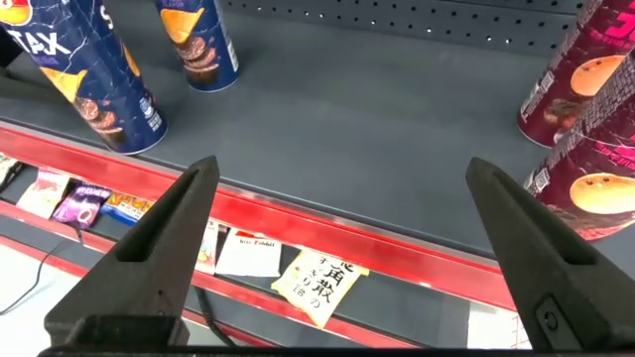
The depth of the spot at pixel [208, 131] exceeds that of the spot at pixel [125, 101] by 2.6 inches.
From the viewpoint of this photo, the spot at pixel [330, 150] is 12.7 inches away.
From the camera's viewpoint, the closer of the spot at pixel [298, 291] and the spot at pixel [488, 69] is the spot at pixel [488, 69].
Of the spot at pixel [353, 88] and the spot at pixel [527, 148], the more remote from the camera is the spot at pixel [353, 88].
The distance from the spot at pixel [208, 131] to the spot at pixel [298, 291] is 15.8 inches.
